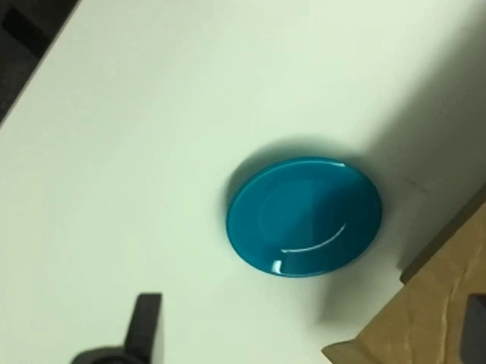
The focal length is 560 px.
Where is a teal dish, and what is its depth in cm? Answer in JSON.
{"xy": [305, 218], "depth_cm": 36.9}
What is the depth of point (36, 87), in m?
0.327
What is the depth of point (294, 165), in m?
0.338
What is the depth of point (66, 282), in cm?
42.4
